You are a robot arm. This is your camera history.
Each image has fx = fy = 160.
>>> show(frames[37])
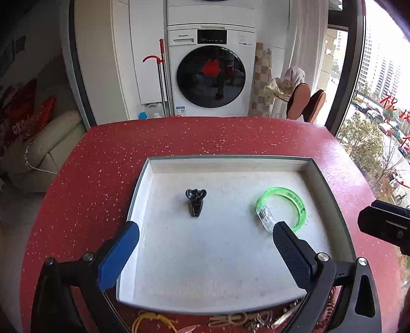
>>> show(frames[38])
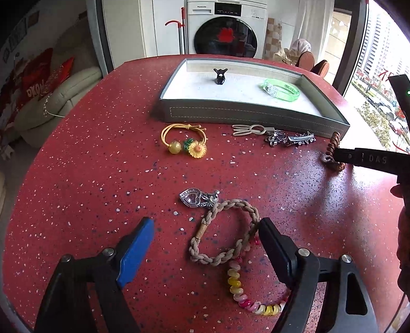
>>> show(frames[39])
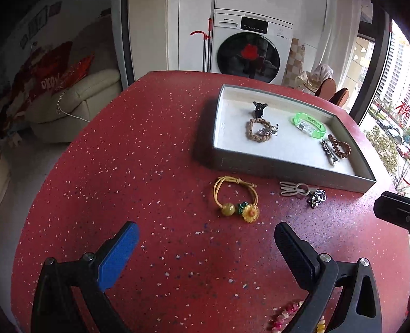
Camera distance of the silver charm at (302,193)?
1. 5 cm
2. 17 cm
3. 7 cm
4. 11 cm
2.
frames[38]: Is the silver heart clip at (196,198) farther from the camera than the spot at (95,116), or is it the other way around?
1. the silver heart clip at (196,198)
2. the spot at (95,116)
2.
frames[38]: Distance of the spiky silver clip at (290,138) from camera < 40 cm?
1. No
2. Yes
2.
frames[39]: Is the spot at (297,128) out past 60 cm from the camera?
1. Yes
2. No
2.
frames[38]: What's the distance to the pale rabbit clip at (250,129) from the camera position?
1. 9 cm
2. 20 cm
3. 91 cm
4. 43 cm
2.
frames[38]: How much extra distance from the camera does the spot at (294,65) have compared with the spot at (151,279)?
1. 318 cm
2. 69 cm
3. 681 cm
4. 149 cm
2.
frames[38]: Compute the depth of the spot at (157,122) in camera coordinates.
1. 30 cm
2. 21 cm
2.
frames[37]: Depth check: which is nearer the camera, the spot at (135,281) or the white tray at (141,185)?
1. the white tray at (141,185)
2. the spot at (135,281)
2.
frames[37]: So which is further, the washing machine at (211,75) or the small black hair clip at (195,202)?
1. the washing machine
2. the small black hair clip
1.
